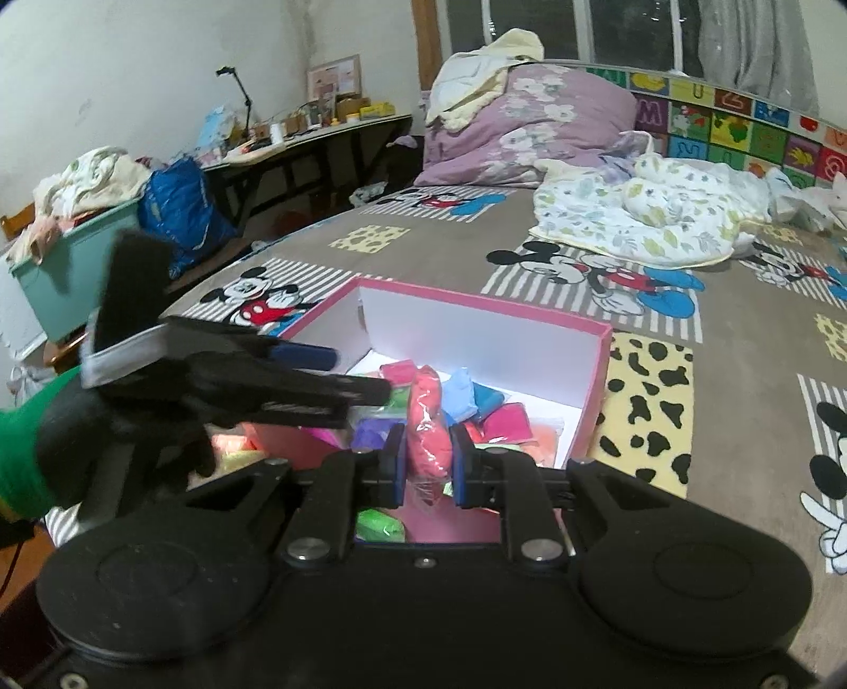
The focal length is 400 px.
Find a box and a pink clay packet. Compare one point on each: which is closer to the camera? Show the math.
Box: at (477, 310), depth ~ 37.7 cm
Pink clay packet: at (426, 430), depth ~ 12.3 cm
Compare the depths: 12.3 < 37.7
Closer to the camera: pink clay packet
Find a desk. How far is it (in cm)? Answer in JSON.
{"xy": [297, 143], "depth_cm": 126.8}
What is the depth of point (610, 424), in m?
0.359
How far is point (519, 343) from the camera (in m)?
0.373
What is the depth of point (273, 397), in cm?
17.3
